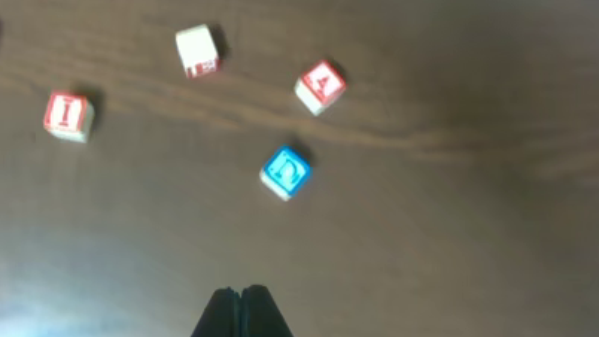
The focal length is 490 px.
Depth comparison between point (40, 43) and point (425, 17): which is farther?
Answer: Point (425, 17).
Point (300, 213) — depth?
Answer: Approx. 43.0 cm.
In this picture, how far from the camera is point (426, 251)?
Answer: Approx. 44.4 cm.
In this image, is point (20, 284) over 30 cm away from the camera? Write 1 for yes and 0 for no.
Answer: 1
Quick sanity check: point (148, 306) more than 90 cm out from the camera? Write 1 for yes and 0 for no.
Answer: 0
